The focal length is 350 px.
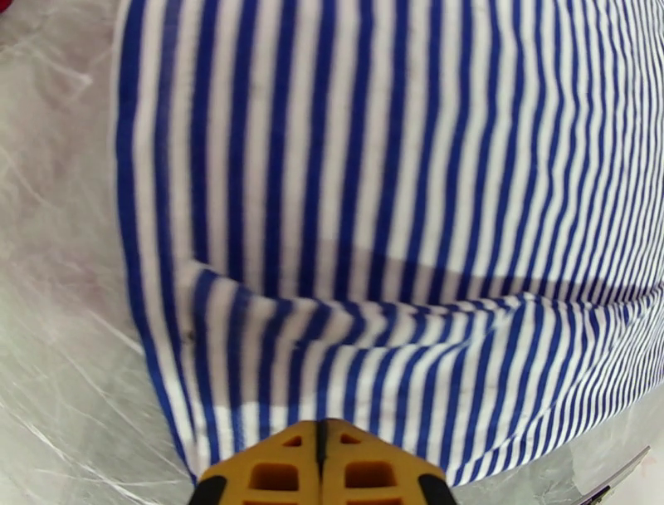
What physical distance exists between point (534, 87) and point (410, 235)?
0.208ft

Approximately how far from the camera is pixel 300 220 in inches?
3.42

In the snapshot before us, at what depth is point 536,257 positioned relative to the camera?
10.3cm

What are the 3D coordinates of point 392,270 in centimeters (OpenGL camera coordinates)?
(1.9, -0.3, -9.6)

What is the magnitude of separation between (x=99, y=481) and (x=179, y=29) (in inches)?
7.59

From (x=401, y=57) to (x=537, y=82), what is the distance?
48 mm

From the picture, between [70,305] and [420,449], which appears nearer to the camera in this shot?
[70,305]

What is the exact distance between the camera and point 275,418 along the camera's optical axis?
10.4 cm

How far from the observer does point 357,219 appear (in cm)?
8.9

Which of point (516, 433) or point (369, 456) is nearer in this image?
point (369, 456)

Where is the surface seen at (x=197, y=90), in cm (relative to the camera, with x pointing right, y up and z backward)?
(-3.0, 4.0, -7.1)

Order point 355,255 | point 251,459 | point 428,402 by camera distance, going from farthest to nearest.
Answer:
point 428,402, point 355,255, point 251,459

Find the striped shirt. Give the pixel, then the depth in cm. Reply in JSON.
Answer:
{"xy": [373, 208], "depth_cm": 8.9}

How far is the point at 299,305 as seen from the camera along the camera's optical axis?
9.2 centimetres

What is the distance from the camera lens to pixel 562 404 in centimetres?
13.5

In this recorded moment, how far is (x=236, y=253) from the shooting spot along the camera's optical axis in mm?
87

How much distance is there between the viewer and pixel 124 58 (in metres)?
0.064

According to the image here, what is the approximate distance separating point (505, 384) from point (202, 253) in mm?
116
